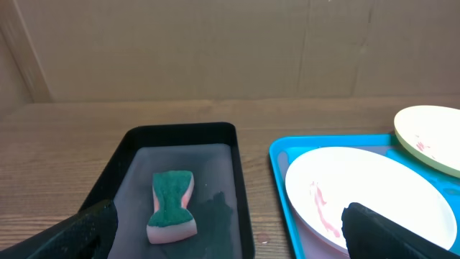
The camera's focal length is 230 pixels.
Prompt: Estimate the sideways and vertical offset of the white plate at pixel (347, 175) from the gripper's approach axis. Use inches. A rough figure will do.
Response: right: 7 in / down: 6 in

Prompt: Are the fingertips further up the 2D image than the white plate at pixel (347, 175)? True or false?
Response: false

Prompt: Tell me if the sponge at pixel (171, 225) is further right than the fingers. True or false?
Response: false

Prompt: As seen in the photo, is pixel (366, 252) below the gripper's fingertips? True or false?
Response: true

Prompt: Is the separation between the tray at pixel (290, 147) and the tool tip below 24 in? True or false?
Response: true

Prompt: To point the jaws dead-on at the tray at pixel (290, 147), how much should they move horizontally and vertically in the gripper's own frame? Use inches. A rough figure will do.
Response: right: 4 in / down: 5 in

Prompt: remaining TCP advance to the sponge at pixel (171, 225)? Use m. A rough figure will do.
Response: about 0.11 m

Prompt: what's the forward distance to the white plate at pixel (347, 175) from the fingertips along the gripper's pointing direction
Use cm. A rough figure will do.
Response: about 21 cm

